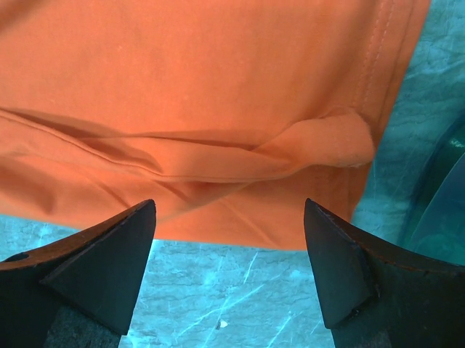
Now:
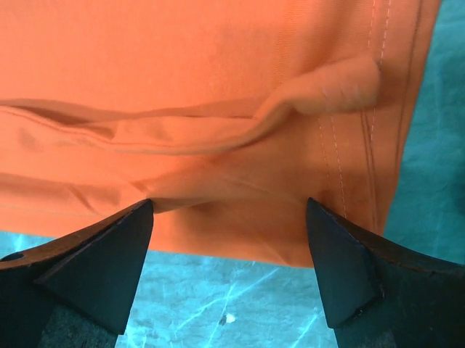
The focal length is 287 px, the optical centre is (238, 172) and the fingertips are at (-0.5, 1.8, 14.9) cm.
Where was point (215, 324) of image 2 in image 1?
[211, 329]
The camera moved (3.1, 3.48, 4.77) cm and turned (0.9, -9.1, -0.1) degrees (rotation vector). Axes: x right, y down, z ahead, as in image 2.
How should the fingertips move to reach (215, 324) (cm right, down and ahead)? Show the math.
Match in image 1: (211, 329)
Lens distortion: small
With the camera's turn undone = (211, 329) rotated by (-0.9, 9.1, 0.1) degrees = (256, 335)
Parallax in x = 256 - 215 = 41 px
Pixels from centre = 256 - 238 = 18 px
Depth = (focal length · move right - pixels from centre · move ahead) / parallax = (287 · 3.1 - 18 · 4.77) / 41 = (889.7 - 85.86) / 41 = 803.84 / 41 = 19.6 cm
Right of the camera = (x - centre x) · depth / focal length = (215 - 238) · 19.6 / 287 = -1.6 cm
Down from the camera = (y - centre y) · depth / focal length = (324 - 172) · 19.6 / 287 = 10.4 cm
From the fingertips = (right, down, depth) - fingertips = (-1.6, 10.4, 19.6) - (-0.5, 1.8, 14.9) = (-1.1, 8.6, 4.7) cm
Is that point where the fingertips would close? no
